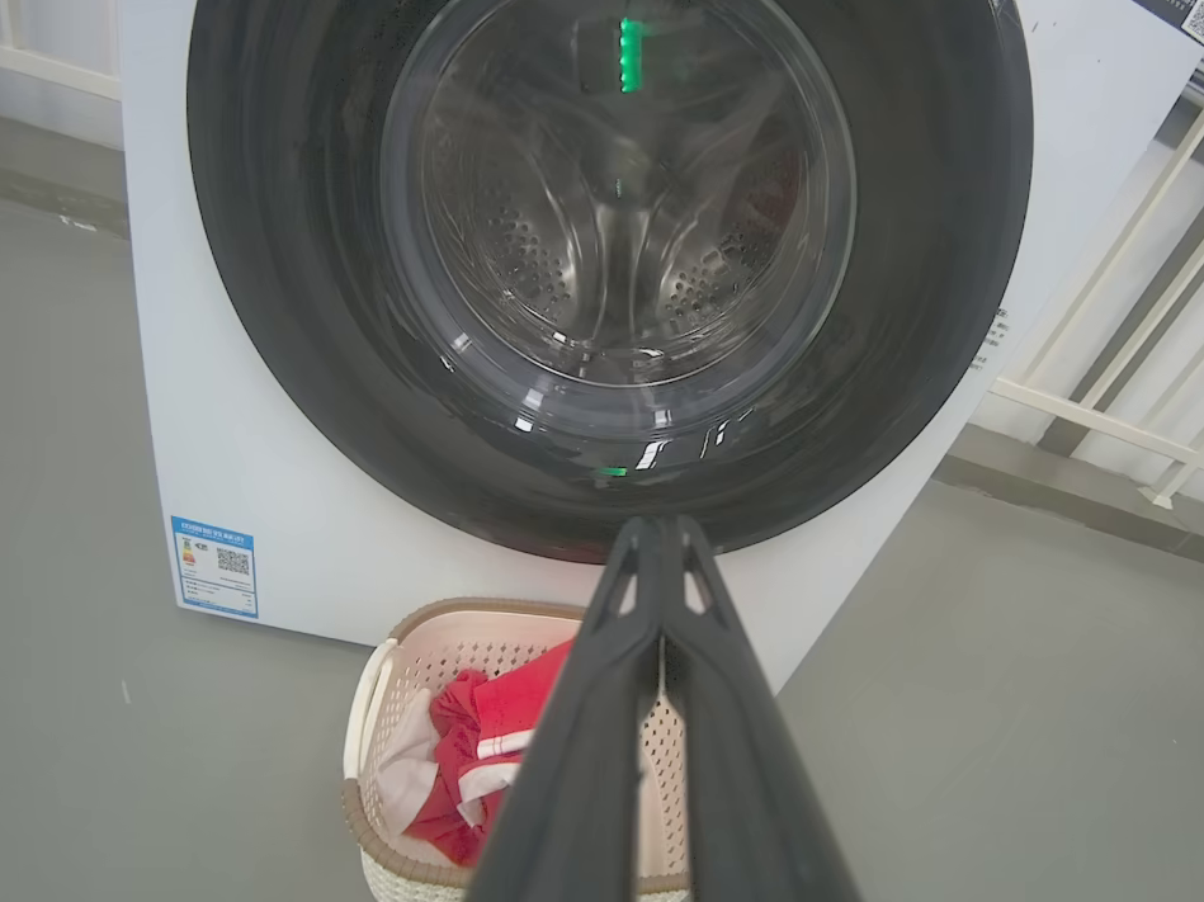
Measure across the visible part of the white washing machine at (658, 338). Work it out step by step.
Real size ≈ 62.9 cm
Opposite edges: (142, 338), (1015, 338)
Size in pixels = 1015 - 142 = 873 px
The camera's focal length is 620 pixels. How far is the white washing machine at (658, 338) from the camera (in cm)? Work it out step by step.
Distance from the camera = focal length × real size / size in pixels = 620 × 62.9 / 873 = 44.7 cm
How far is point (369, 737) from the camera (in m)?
0.430
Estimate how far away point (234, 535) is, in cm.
52.3
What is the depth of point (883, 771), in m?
0.717
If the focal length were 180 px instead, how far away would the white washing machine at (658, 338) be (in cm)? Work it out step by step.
Distance from the camera = focal length × real size / size in pixels = 180 × 62.9 / 873 = 13.0 cm
